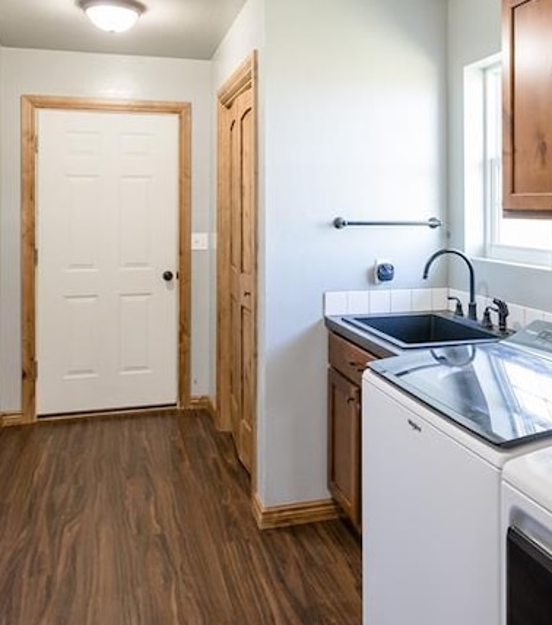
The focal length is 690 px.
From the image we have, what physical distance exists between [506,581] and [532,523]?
147 mm

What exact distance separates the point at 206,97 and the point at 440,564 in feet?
13.2

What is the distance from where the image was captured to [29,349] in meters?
4.65

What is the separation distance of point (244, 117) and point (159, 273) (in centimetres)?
162

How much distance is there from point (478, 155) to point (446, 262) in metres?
0.49

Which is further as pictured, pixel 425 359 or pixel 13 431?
pixel 13 431

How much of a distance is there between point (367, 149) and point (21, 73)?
2.57 meters

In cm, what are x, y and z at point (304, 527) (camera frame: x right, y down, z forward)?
(13, 98, 308)

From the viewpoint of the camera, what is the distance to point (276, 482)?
3.11m

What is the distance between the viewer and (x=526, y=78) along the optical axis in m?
2.07

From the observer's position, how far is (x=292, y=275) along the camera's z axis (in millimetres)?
3079

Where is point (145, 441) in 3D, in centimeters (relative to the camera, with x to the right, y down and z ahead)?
(-82, 81, 430)

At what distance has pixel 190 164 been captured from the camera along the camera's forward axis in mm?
4878

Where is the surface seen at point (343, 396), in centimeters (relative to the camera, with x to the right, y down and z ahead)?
(29, 36, 290)

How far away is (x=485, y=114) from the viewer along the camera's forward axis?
10.2 ft

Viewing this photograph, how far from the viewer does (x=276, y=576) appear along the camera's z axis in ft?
8.61

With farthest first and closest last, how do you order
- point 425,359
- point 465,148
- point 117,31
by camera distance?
point 117,31 > point 465,148 > point 425,359

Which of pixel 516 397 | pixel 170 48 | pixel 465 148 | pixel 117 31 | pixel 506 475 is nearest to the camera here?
pixel 506 475

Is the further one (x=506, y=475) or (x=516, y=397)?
(x=516, y=397)

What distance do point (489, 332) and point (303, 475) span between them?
1.08 metres

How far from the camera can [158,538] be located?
296cm

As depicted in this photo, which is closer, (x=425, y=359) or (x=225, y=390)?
(x=425, y=359)

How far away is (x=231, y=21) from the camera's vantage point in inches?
151
